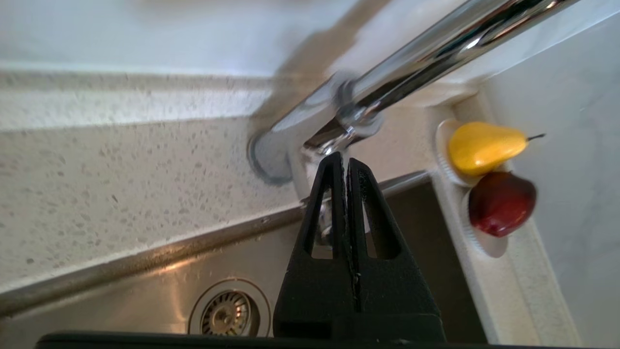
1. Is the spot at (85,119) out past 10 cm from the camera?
Yes
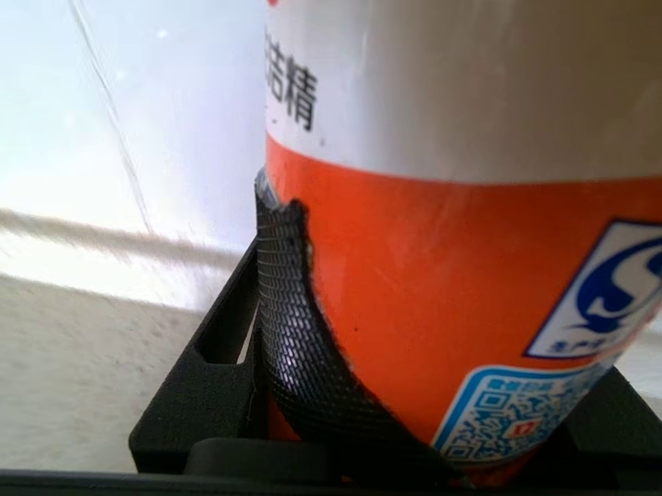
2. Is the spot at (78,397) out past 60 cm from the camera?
No
